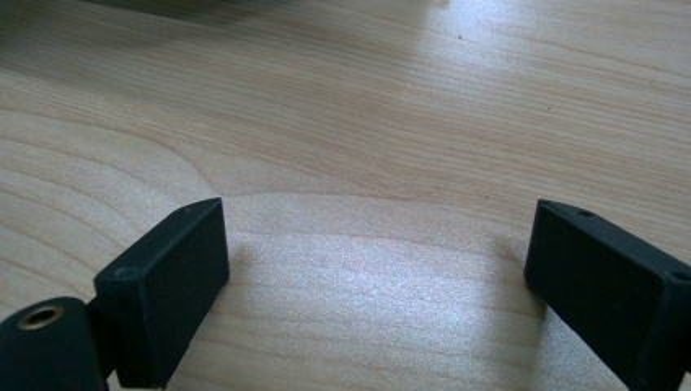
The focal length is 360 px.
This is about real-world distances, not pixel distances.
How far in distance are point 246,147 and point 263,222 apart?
0.029m

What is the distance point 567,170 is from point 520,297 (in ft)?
0.164

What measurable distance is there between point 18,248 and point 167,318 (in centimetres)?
7.8

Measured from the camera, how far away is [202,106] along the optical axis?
131 mm

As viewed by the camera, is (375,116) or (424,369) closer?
(424,369)

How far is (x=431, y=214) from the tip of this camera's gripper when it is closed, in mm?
18

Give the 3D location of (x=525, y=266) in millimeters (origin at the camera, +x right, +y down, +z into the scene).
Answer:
(52, 21, 102)

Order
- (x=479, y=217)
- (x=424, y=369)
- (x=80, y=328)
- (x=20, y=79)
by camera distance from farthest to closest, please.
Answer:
(x=20, y=79) → (x=479, y=217) → (x=424, y=369) → (x=80, y=328)

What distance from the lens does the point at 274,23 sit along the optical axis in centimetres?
15.2

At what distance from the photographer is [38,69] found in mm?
140

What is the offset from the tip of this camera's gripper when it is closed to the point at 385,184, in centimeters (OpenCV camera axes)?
(0.5, -1.0, 0.4)

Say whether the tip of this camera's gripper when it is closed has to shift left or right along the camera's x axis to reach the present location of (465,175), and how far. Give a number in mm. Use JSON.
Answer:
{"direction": "right", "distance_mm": 31}

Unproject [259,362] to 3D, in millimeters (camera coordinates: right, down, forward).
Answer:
(-22, 43, 91)

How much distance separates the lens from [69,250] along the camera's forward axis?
104 mm

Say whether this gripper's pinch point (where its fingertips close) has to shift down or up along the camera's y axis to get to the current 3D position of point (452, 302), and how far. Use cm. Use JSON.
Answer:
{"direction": "down", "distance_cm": 2.3}

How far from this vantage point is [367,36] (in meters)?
0.149

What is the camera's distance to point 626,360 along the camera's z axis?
0.203 feet

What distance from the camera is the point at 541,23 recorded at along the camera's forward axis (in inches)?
6.03

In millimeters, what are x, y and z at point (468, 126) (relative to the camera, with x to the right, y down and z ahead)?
(45, -25, 127)

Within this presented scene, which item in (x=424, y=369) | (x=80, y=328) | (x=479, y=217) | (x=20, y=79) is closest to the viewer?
(x=80, y=328)

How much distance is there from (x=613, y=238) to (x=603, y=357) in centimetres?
2.3

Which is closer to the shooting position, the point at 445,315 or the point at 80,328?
the point at 80,328

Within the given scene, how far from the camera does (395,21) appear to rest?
153 mm

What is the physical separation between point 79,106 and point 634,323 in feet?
0.567

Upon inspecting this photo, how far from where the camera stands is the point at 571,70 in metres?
0.140
